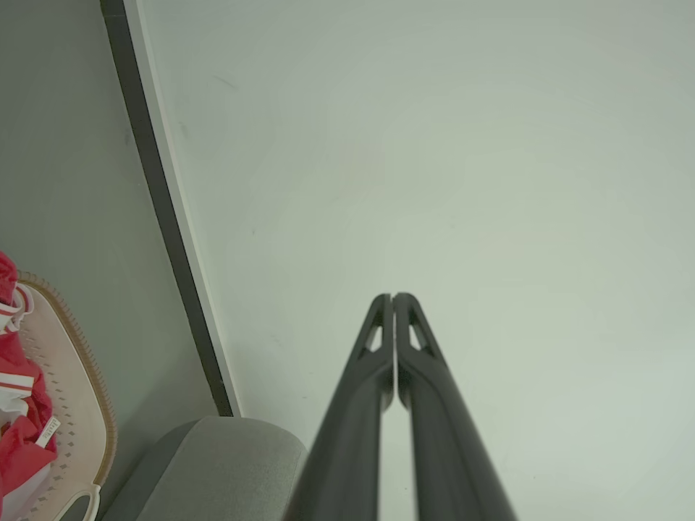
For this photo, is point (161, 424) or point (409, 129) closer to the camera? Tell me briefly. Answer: It's point (409, 129).
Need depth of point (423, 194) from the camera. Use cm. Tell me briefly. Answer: That's 68 cm.
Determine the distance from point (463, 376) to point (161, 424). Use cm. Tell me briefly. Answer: About 71 cm, straight-line.
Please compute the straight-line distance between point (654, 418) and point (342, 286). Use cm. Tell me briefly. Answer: My estimate is 93 cm.
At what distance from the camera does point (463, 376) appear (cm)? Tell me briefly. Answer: It's 86 cm away.
